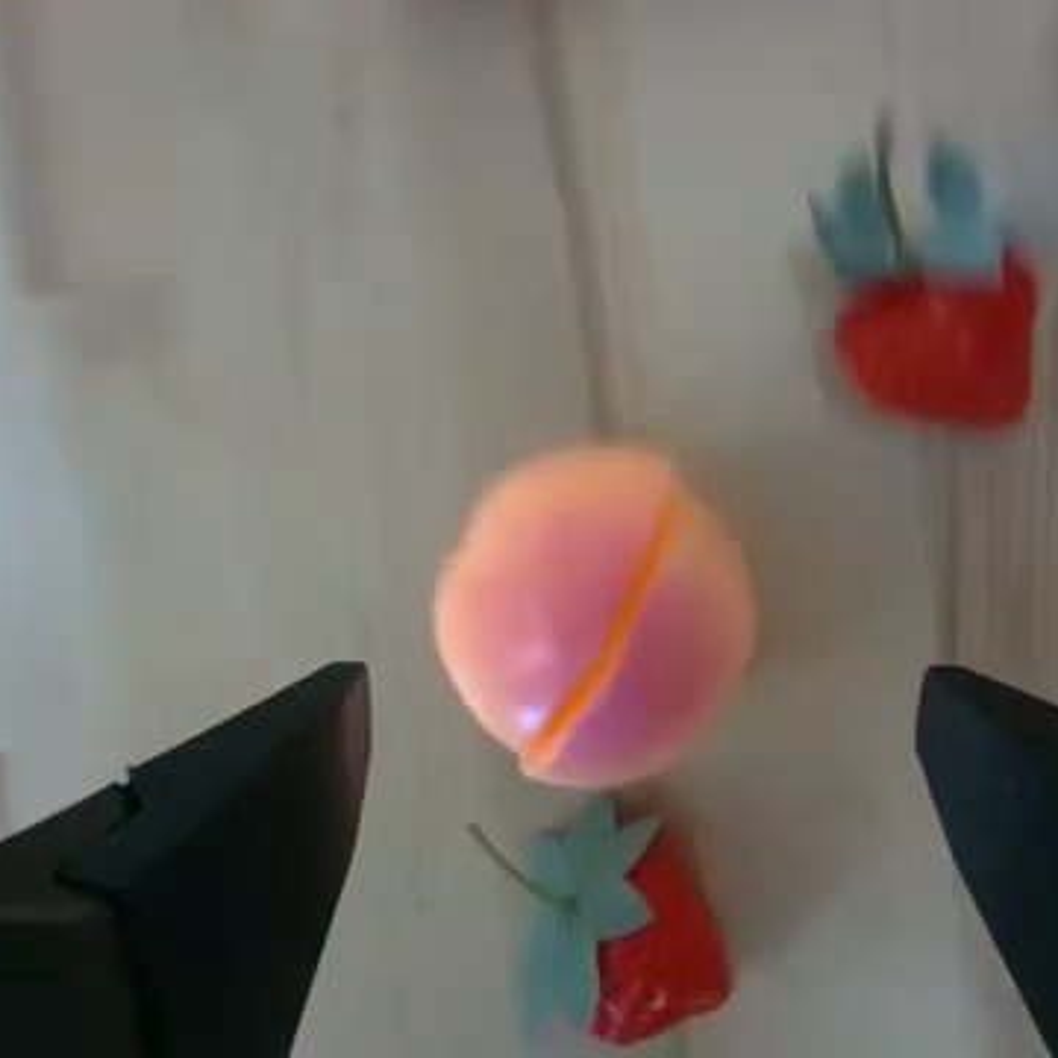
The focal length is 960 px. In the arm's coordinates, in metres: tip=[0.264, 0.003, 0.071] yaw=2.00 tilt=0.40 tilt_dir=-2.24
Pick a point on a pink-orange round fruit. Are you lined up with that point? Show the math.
Pink-orange round fruit: at (595, 598)
Going straight down, the gripper lands at: (670, 669)
Gap right in the image ≈ -0.011 m
Gap up in the image ≈ 0.010 m
Image right, in the arm's axes = (cos(yaw), sin(yaw)) = (cos(2.00), sin(2.00)) = (-0.416, 0.909)
Image up, in the arm's axes = (-sin(yaw), cos(yaw)) = (-0.909, -0.416)
Move = gap right × image right + gap up × image up = -0.011 × (-0.416, 0.909) + 0.010 × (-0.909, -0.416) = (-0.005, -0.014) m
Target = tip + move = (0.264, 0.003) + (-0.005, -0.014) = (0.259, -0.011) m
Length of the move = √((-0.005)² + (-0.014)²) = 0.015 m
Lined up (within 0.02 m)? 0.015 < 0.02, so yes
